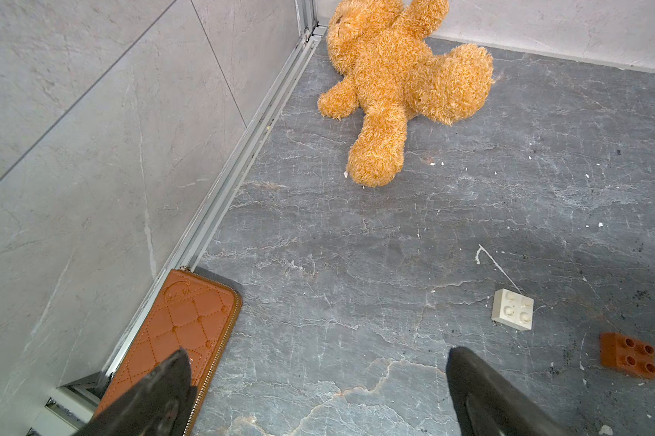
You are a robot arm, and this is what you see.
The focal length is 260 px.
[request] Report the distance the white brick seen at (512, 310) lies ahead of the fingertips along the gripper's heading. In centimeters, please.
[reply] About 15.0cm along the axis.
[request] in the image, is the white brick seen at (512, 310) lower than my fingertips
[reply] No.
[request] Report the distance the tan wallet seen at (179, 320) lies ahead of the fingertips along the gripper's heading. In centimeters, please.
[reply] About 15.7cm along the axis.
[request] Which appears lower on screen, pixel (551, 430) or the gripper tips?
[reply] In the camera image, pixel (551, 430) appears lower than the gripper tips.
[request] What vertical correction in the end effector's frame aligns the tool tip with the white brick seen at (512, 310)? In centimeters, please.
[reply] The gripper should go 12.1cm down.
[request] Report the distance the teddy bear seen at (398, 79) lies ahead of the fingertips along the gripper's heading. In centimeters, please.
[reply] About 33.9cm along the axis.
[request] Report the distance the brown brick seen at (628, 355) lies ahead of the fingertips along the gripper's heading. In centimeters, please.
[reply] About 11.0cm along the axis.
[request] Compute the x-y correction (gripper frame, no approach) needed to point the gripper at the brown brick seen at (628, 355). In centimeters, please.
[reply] You'd move 30.1cm right and 13.8cm down.
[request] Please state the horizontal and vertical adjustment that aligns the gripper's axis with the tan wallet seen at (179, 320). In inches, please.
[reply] It's 6.4in left and 5.6in down in the gripper's frame.
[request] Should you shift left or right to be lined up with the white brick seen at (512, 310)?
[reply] Right, I think.
